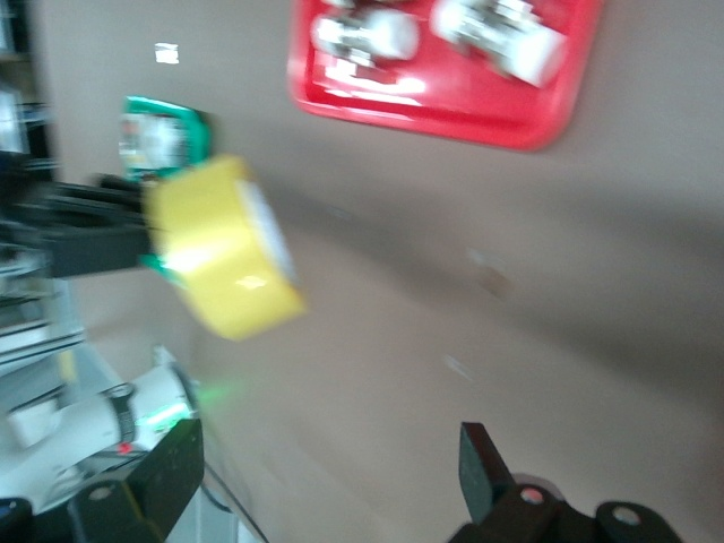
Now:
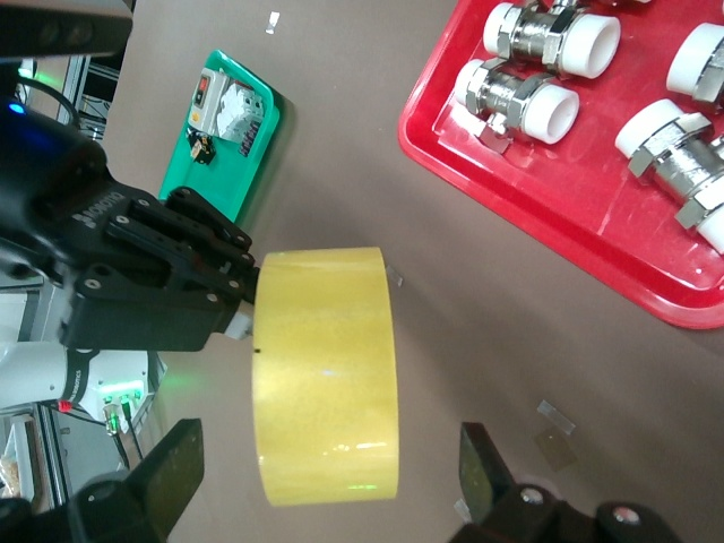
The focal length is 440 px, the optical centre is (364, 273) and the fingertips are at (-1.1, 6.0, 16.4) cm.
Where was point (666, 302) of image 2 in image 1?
[517, 137]
